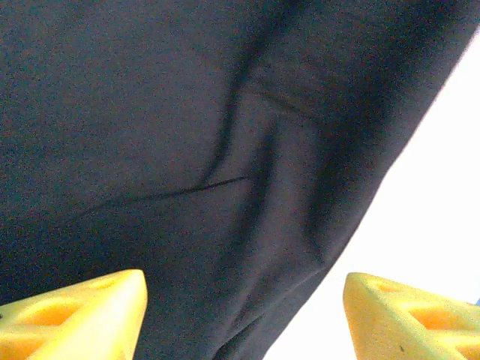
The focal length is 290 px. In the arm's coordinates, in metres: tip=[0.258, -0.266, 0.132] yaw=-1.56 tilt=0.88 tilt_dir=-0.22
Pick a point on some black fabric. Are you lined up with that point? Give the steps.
Black fabric: at (207, 145)
Spot straight below the gripper: (202, 289)
Error right in the image ≈ 0.000 m
Error up in the image ≈ 0.106 m
Image right, in the arm's axes = (cos(yaw), sin(yaw)) = (cos(-1.56), sin(-1.56)) = (0.011, -1.000)
Image up, in the arm's axes = (-sin(yaw), cos(yaw)) = (1.000, 0.011)
Move = error right × image right + error up × image up = 0.000 × (0.011, -1.000) + 0.106 × (1.000, 0.011) = (0.106, 0.001) m
Target = tip + move = (0.258, -0.266) + (0.106, 0.001) = (0.364, -0.265) m
Distance to move = √(0.106² + 0.001²) = 0.106 m
Lined up (within 0.02 m)? 0.106 ≥ 0.02, so no
